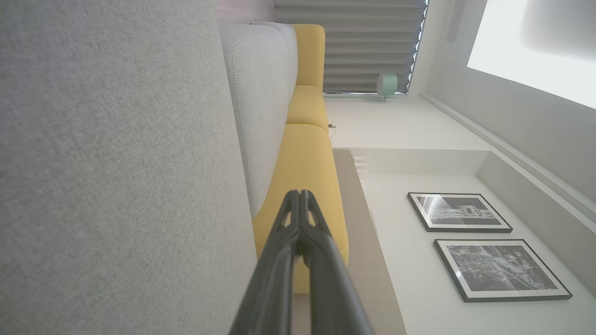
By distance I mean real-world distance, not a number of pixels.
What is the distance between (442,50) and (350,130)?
218.7 centimetres

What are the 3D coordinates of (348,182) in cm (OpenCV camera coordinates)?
(36.6, 3.6, 163.2)

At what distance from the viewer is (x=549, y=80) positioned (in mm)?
1643

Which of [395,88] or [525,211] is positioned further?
[395,88]

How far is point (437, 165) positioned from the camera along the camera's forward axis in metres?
2.117

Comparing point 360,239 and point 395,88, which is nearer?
point 360,239

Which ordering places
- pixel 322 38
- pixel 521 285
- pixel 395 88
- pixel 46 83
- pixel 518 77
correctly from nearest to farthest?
pixel 46 83, pixel 521 285, pixel 518 77, pixel 322 38, pixel 395 88

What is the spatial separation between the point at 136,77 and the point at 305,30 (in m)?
2.789

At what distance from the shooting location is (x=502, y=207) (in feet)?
5.797

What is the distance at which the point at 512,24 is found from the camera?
77.03 inches

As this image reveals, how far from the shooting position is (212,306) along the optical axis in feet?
0.945

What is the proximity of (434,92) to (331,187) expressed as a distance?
10.688 feet

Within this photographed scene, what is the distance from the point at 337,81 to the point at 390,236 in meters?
2.821

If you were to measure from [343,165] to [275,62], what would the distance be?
1.105 metres

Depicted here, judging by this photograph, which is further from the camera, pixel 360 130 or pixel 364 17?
pixel 364 17

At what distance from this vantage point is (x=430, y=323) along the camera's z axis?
106.8cm

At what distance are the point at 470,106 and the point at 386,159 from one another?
1.462 meters

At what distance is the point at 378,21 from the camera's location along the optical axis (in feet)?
10.292

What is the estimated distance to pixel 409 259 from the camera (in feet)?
4.546

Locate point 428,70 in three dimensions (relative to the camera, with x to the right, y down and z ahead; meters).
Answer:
(2.025, -1.654, 3.472)

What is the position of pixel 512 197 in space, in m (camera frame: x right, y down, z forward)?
(1.719, 0.164, 1.751)

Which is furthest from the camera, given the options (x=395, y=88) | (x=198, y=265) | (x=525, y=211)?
(x=395, y=88)

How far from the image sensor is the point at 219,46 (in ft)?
1.115
